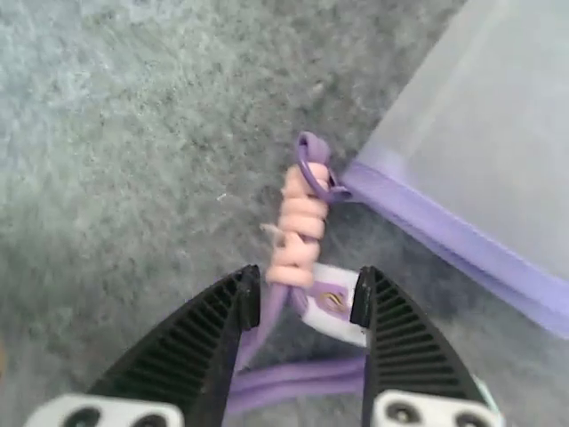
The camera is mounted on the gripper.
Figure out whether the purple strap located at (284,378) or the spot at pixel (432,348) is nearer the camera.
spot at pixel (432,348)
The white tag located at (333,307) is how far from the camera? I need it in centimeters.
13
how far away is the spot at pixel (153,200) from the camera in this shot
I need it in centimeters.
14
Say the depth of the spot at pixel (240,196). I need it in centimeters.
15
If I'm looking through this camera, how far away is the spot at pixel (249,173)? I need it in centimeters.
15
Distance of the spot at pixel (386,266) from the lens? I need it in centimeters.
15
the depth at the spot at pixel (260,130)? I need it in centimeters.
15
